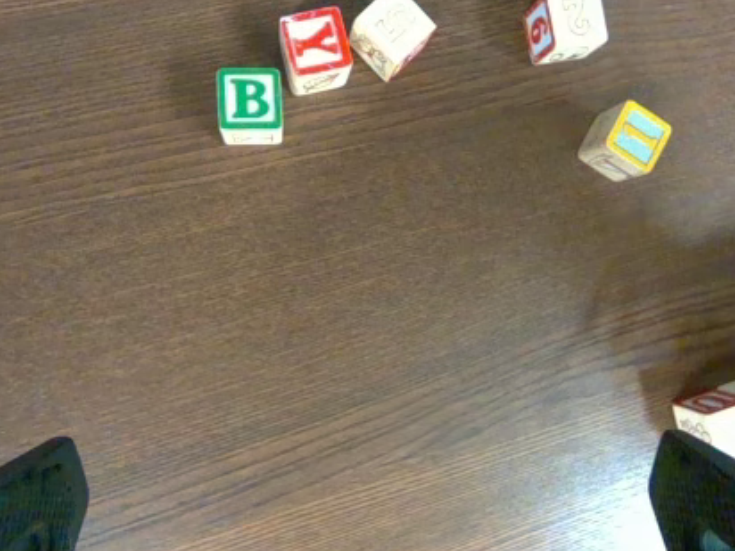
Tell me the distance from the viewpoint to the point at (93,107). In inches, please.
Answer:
11.5 in.
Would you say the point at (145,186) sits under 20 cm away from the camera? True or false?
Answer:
False.
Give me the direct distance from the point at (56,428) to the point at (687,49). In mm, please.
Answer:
412 mm.
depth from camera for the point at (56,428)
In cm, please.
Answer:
28.9 cm.
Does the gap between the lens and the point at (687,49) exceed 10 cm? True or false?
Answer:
True.
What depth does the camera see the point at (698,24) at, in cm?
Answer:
34.4 cm.
